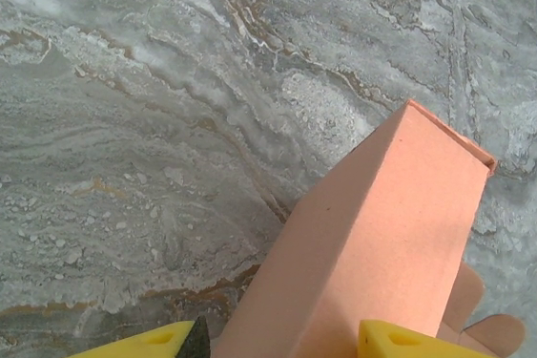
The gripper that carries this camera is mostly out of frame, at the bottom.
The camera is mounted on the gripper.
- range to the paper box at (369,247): 10 cm
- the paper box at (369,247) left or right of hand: right
